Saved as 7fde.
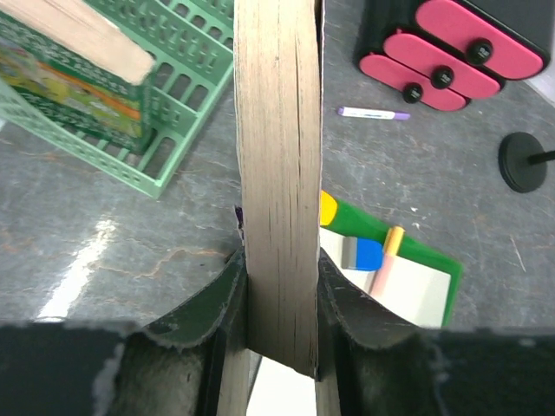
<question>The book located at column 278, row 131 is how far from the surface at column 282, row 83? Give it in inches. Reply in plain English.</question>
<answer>~0.5 inches</answer>
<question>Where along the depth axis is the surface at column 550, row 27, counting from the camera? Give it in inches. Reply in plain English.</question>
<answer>Approximately 17.3 inches.</answer>
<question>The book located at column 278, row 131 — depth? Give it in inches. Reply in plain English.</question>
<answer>Close to 4.3 inches.</answer>
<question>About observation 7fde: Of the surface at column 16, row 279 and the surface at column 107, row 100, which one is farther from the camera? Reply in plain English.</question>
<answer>The surface at column 16, row 279, it's more distant.</answer>
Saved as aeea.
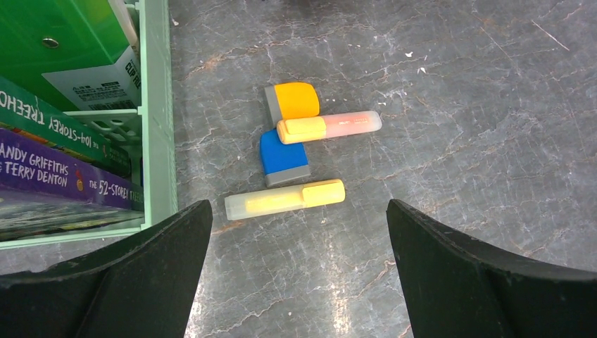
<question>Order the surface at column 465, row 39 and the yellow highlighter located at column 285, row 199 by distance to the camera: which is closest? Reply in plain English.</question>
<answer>That would be the yellow highlighter located at column 285, row 199.</answer>
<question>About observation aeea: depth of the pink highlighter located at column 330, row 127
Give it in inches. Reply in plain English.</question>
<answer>That's 11.8 inches.</answer>
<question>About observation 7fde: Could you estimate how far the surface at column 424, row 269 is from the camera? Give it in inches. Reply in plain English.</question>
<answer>Its depth is about 20.8 inches.</answer>
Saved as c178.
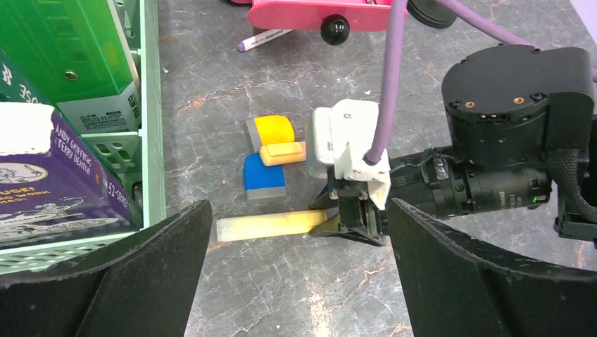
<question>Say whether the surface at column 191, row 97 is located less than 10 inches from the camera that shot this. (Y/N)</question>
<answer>N</answer>
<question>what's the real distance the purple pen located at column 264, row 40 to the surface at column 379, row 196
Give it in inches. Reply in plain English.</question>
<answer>Straight line: 11.9 inches.</answer>
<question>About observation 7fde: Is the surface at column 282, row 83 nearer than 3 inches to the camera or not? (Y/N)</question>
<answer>N</answer>
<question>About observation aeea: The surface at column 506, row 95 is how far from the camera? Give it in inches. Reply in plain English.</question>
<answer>15.3 inches or so.</answer>
